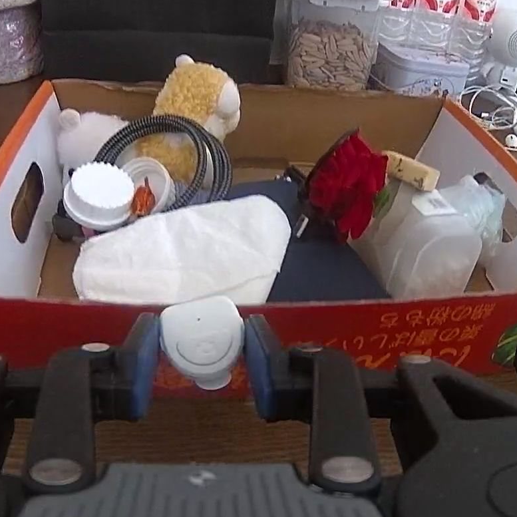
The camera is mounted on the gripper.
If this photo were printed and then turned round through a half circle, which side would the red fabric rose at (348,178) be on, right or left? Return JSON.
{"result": "left"}
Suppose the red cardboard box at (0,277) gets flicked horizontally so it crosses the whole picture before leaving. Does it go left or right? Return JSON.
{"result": "right"}
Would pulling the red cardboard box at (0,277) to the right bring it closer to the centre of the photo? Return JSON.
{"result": "yes"}
